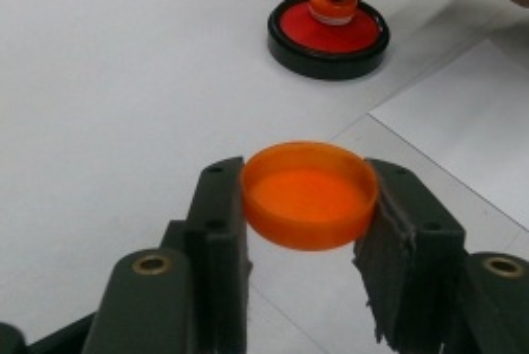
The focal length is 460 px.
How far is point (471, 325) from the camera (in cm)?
7.3
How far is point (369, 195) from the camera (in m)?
0.105
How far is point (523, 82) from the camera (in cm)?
25.6
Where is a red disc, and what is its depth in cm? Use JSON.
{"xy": [331, 38], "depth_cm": 24.7}
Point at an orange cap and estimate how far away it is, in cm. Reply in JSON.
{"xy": [310, 191], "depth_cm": 10.9}
